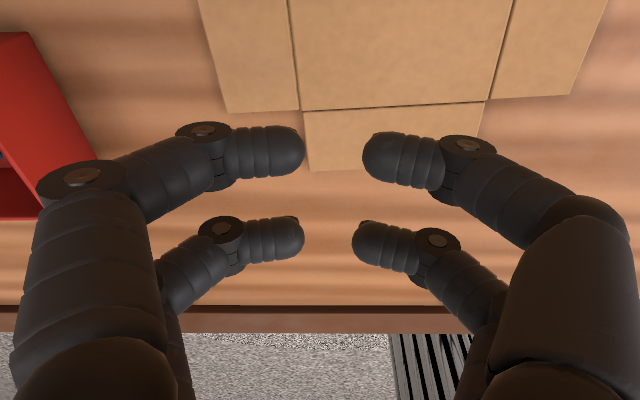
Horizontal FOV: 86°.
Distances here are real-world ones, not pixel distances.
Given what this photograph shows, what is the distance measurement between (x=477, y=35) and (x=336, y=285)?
9.26 inches

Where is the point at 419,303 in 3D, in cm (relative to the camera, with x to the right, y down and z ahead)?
(10.0, 10.4, 34.7)

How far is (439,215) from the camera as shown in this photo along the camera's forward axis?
0.268 metres

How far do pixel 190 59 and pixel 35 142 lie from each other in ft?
0.315

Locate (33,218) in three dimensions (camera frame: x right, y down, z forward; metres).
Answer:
(-0.168, 0.011, 0.203)

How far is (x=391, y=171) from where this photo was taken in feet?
0.337

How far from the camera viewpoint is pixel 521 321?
2.07 inches

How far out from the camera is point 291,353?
7.381 ft

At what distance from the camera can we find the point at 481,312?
3.94 inches

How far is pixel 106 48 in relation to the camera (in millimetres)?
192

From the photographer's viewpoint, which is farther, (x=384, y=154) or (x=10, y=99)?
(x=10, y=99)

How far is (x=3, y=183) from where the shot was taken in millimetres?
229

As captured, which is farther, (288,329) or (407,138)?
(288,329)

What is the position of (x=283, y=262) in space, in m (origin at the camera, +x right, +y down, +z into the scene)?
(-0.033, 0.056, 0.310)

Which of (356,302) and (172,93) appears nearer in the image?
(172,93)

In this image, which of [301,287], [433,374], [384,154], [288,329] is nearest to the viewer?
[384,154]

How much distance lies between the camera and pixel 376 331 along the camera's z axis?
1.198ft

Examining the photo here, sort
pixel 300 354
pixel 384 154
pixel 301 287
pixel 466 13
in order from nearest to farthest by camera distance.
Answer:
1. pixel 384 154
2. pixel 466 13
3. pixel 301 287
4. pixel 300 354

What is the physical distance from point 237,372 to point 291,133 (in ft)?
8.948

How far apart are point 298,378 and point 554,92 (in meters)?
2.689

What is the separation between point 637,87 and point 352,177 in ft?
0.569

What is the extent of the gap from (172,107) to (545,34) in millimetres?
212

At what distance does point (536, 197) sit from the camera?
0.079 meters
